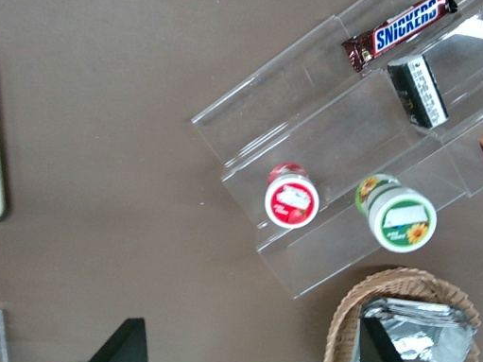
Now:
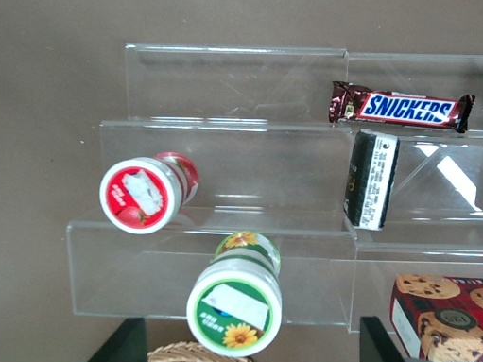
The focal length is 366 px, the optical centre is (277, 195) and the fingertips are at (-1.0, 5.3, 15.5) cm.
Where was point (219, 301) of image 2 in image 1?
[393, 220]
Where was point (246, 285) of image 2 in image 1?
[401, 202]
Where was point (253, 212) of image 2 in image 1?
[355, 165]
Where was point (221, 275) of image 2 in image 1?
[384, 207]
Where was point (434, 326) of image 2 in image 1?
out of view
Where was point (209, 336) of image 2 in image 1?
[400, 244]
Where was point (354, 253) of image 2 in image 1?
[442, 145]
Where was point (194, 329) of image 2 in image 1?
[389, 245]
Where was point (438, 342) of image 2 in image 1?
out of view
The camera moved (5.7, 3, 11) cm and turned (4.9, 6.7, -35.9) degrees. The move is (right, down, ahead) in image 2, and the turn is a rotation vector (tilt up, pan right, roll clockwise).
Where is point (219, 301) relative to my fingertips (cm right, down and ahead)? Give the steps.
Same point in image 1: (393, 220)
Lens distortion: small
Without the rotation = (393, 220) rotated by (-4.9, -6.7, 35.9) degrees = (306, 299)
Shift in x = 306 - 219 = 87 px
Pixels from centre = 306 - 277 = 29 px
Depth = (focal length * move right - pixels from centre * move ahead) / shift = (366 * 5.7 - 29 * 11) / 87 = (2086.2 - 319) / 87 = 1767.2 / 87 = 20.3 cm
Right of the camera = (x - centre x) * depth / focal length = (219 - 277) * 20.3 / 366 = -3.2 cm
Down from the camera = (y - centre y) * depth / focal length = (301 - 195) * 20.3 / 366 = 5.9 cm
From the fingertips = (right, down, depth) - fingertips = (-3.2, 5.9, 20.3) - (-1.0, 5.3, 15.5) = (-2.2, 0.6, 4.8) cm
If I closed now, would that point be between the fingertips? no
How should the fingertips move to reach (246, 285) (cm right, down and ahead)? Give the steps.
Same point in image 1: (401, 202)
Lens distortion: small
Without the rotation = (401, 202) rotated by (-4.9, -6.7, 35.9) degrees = (323, 288)
Shift in x = 323 - 246 = 77 px
Pixels from centre = 323 - 277 = 46 px
Depth = (focal length * move right - pixels from centre * move ahead) / shift = (366 * 5.7 - 46 * 11) / 77 = (2086.2 - 506) / 77 = 1580.2 / 77 = 20.5 cm
Right of the camera = (x - centre x) * depth / focal length = (246 - 277) * 20.5 / 366 = -1.7 cm
Down from the camera = (y - centre y) * depth / focal length = (285 - 195) * 20.5 / 366 = 5.0 cm
From the fingertips = (right, down, depth) - fingertips = (-1.7, 5.0, 20.5) - (-1.0, 5.3, 15.5) = (-0.7, -0.3, 5.0) cm
If I closed now, would that point be between the fingertips? no
